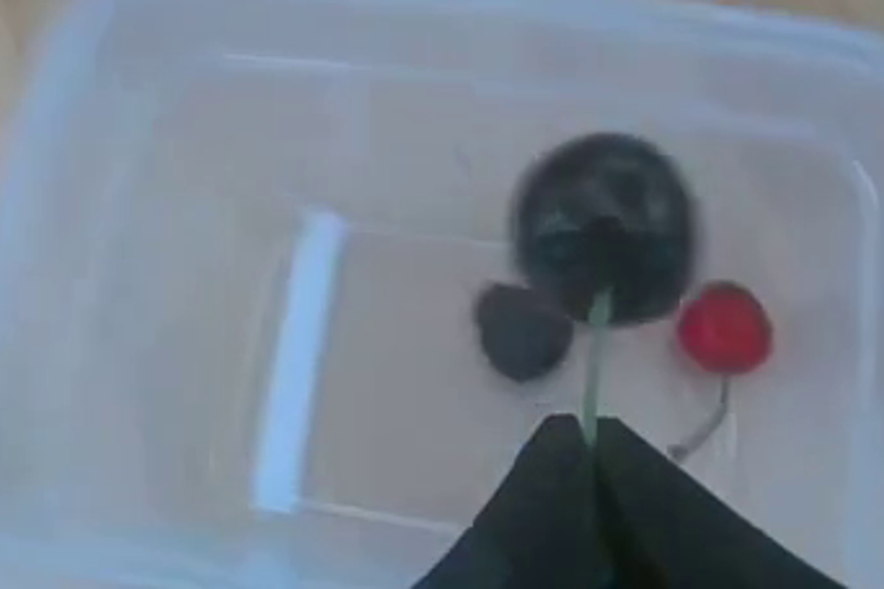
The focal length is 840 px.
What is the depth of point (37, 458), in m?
0.216
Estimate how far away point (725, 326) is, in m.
0.206
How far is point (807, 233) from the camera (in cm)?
22.8
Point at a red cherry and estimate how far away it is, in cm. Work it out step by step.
Position in the image: (725, 326)
Opposite edges: (695, 362), (758, 300)
Apparent size = sqrt((758 - 695)^2 + (362 - 300)^2) = 88 px
Physical size: about 2.2 cm
Distance from the camera = focal length * physical size / apparent size = 840 * 2.2 / 88 = 21.0 cm
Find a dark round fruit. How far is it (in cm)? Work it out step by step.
Position in the image: (523, 326)
Opposite edges: (481, 293), (556, 368)
Apparent size = sqrt((556 - 481)^2 + (368 - 293)^2) = 106 px
Physical size: about 2.7 cm
Distance from the camera = focal length * physical size / apparent size = 840 * 2.7 / 106 = 21.4 cm
